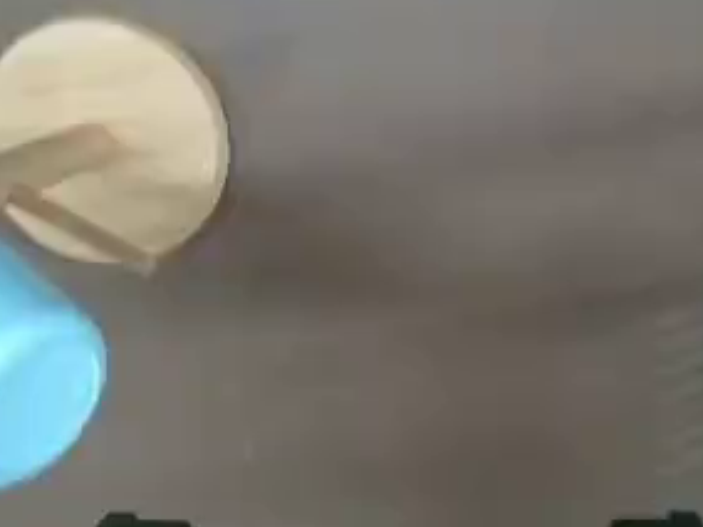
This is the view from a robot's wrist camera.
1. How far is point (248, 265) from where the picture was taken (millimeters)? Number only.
607
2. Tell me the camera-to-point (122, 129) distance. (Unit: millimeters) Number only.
576
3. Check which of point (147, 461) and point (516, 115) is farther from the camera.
point (147, 461)
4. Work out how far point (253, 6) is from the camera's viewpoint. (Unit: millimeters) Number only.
560
